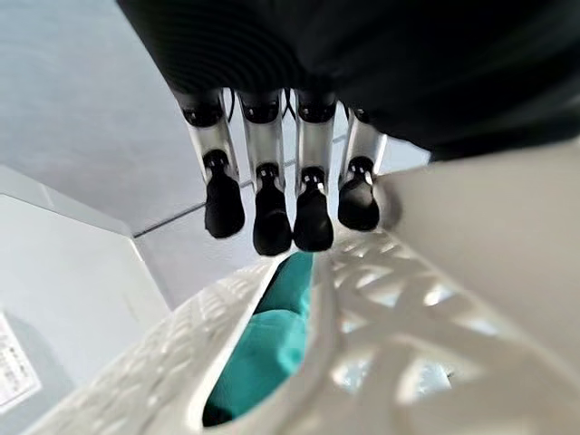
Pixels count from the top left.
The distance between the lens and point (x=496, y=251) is 8.0 cm.
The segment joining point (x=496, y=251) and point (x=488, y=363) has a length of 3.1 cm.
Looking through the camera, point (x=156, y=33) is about 6.1 cm away.
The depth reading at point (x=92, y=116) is 54.6 cm.
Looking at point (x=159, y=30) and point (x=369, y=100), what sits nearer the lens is point (x=159, y=30).
